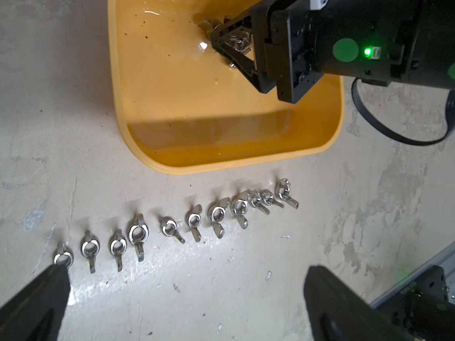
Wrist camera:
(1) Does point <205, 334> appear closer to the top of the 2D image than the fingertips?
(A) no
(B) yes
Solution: (A)
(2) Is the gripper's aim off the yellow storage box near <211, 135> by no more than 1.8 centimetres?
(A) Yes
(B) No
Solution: (B)
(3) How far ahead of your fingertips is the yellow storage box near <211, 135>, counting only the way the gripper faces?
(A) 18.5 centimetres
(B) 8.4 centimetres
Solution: (A)
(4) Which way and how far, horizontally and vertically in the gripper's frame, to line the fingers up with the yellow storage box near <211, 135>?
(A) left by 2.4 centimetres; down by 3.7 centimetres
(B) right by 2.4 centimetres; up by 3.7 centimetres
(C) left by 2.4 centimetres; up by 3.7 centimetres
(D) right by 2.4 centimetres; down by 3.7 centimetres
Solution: (D)
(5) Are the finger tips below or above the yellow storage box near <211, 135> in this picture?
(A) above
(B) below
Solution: (B)
